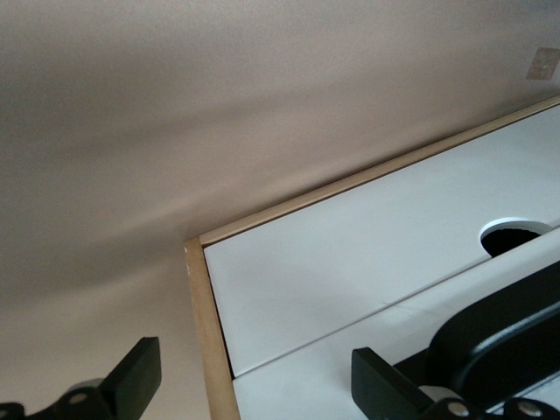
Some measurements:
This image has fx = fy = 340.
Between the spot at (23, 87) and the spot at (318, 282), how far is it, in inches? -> 6.9 inches
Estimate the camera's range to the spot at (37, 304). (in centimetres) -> 22.1 centimetres
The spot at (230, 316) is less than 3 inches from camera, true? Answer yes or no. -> No
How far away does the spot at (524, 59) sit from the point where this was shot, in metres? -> 0.254 metres
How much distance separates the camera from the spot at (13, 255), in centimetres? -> 19.9 centimetres
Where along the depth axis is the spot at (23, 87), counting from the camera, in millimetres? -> 159 millimetres
